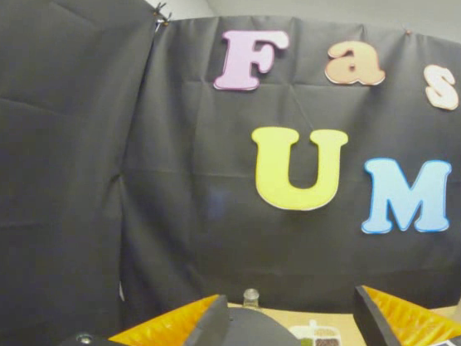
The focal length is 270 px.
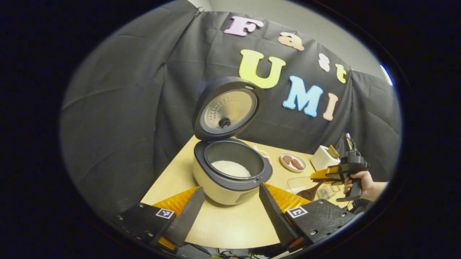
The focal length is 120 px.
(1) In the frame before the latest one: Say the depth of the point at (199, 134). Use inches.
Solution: 42.6 inches
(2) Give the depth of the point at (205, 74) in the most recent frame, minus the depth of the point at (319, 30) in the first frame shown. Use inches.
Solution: -11.3 inches
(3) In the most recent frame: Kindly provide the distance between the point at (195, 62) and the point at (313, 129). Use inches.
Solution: 49.0 inches
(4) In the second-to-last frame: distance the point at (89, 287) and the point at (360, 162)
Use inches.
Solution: 46.5 inches
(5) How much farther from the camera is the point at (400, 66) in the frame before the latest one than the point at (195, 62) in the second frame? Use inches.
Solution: 9.3 inches
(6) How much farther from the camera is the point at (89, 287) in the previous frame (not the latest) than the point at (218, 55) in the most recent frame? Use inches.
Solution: 6.1 inches
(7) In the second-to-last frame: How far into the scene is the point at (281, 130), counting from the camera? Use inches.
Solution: 39.3 inches
